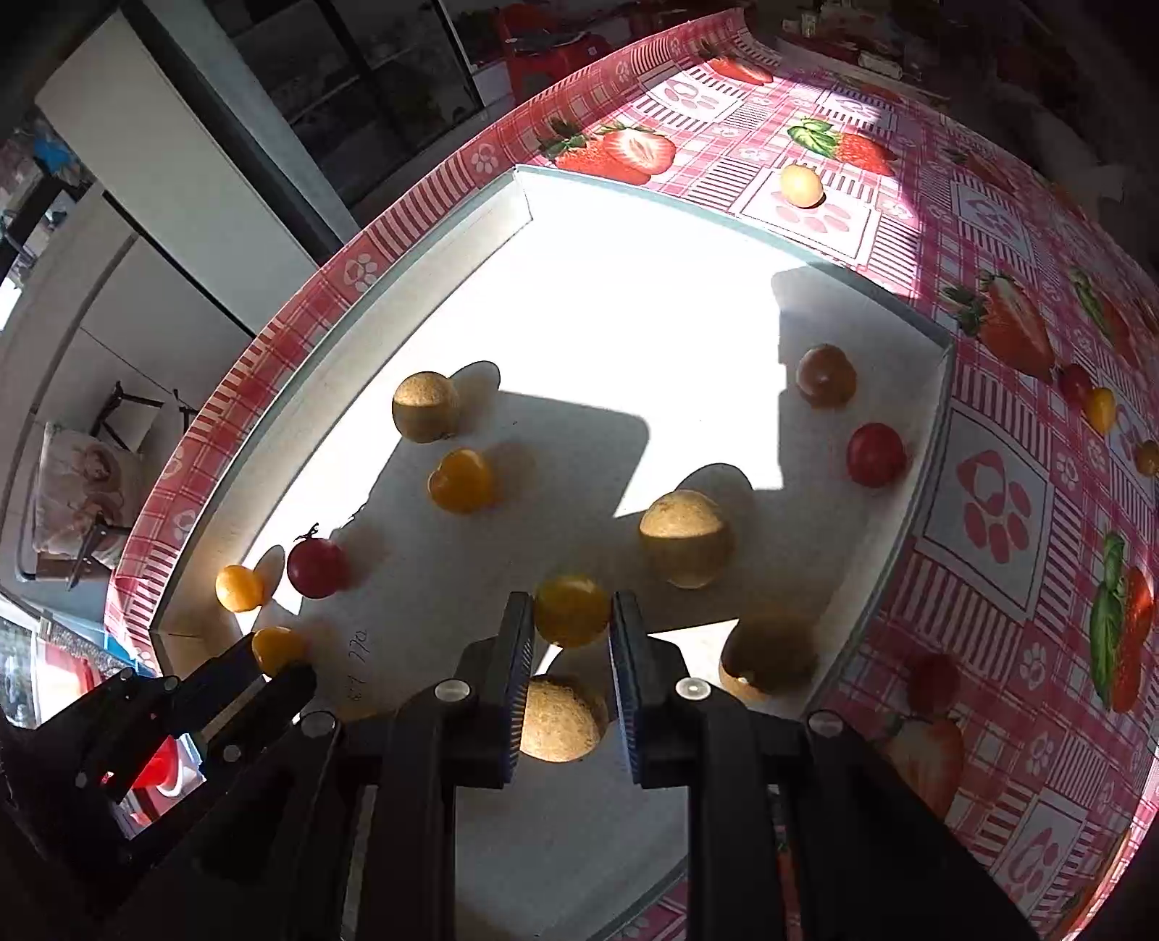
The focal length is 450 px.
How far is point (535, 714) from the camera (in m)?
0.11
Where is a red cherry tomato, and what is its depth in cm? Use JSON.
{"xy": [875, 455], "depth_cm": 11.7}
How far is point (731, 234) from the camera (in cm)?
14.1
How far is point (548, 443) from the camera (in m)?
0.15
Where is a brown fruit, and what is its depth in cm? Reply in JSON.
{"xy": [686, 534], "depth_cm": 11.4}
